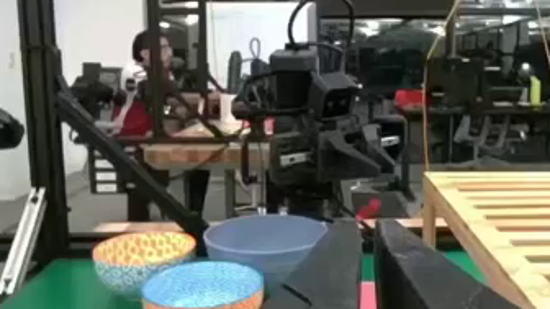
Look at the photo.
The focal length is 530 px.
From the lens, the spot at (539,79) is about 473 cm away.
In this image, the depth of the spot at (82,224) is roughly 100 cm.
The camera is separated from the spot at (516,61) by 475 cm.
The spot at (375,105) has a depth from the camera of 70 cm.
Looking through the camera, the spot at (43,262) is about 79 cm away.
